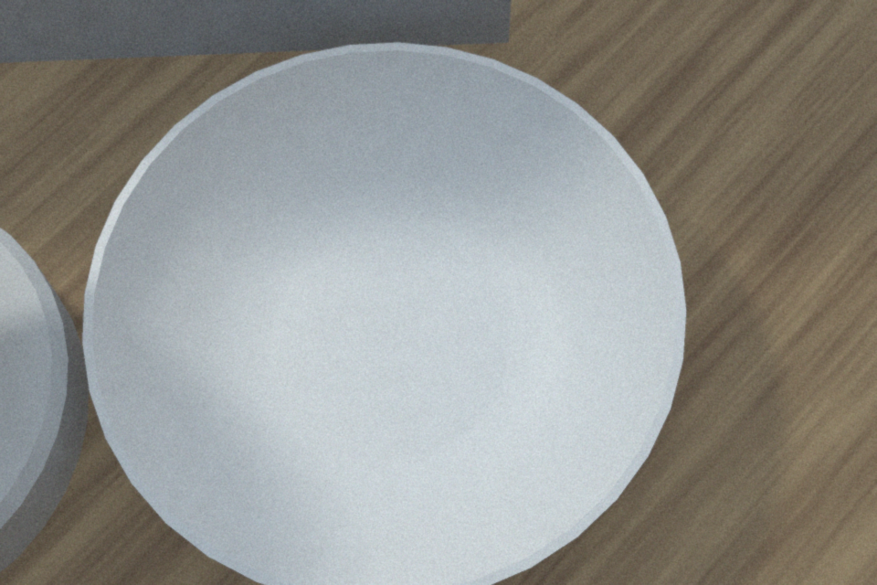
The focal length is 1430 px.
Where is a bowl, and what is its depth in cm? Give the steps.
Pixel: (384, 321)
Opposite edges: (84, 313), (685, 313)
Size in pixels = 685 - 84 = 601 px
Actual size ≈ 18.5 cm
Distance from the camera = focal length * actual size / size in pixels = 1430 * 18.5 / 601 = 44.0 cm
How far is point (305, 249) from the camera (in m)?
0.490
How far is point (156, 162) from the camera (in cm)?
46.4
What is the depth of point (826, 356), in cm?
47.7
